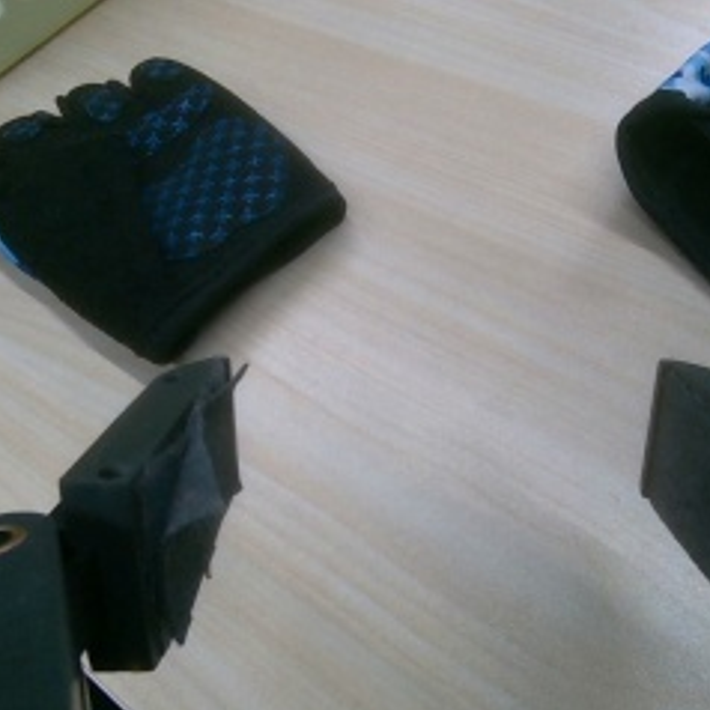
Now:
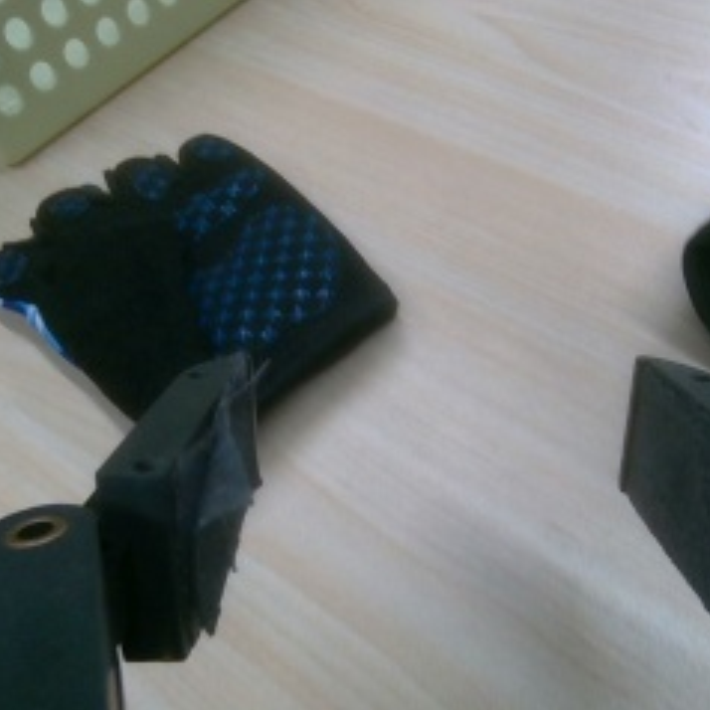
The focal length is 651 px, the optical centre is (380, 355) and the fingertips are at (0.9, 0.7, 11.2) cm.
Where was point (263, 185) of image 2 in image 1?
[212, 100]
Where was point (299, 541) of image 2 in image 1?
[270, 431]
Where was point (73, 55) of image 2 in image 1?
out of view
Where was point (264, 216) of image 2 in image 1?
[214, 128]
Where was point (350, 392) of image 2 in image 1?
[302, 289]
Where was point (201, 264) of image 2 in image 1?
[153, 176]
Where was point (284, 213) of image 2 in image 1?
[234, 124]
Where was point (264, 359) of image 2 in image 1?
[214, 258]
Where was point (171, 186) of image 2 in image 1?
[123, 108]
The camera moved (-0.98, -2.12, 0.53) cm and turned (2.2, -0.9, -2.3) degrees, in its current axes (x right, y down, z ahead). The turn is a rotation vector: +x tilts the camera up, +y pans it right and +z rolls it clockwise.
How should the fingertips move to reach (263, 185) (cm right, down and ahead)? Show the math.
Same point in image 1: (212, 100)
Lens distortion: small
Without the rotation = (212, 100) rotated by (-2.2, 0.9, 2.3) degrees = (235, 123)
Shift in y = 123 − 185 = -62 px
Pixels from centre = 123 − 355 = -232 px
Depth = (focal length × move down − pixels from centre × move ahead) ÷ shift = (651 × (-2.12) − (-232) × 0.53) ÷ (-62) = (-1380.12 − (-122.96)) ÷ (-62) = -1257.16 ÷ (-62) = 20.3 cm
Right of the camera = (x − centre x) × depth ÷ focal length = (263 − 380) × 20.3 ÷ 651 = -3.6 cm
Down from the camera = (y − centre y) × depth ÷ focal length = (185 − 355) × 20.3 ÷ 651 = -5.3 cm
Offset = (right, down, depth) − fingertips = (-3.6, -5.3, 20.3) − (0.9, 0.7, 11.2) = (-4.5, -6.0, 9.1) cm
Would closing now pinch that exact spot? no
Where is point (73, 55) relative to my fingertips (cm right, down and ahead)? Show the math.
Same point in image 1: out of view, so can't triangulate
Estimated depth ≈ 23.0 cm
Right of the camera ≈ -11.0 cm
Down from the camera ≈ -10.7 cm
Offset = (right, down, depth) − fingertips = (-11.0, -10.7, 23.0) − (0.9, 0.7, 11.2) = (-11.9, -11.4, 11.8) cm
Would closing now pinch that exact spot? no
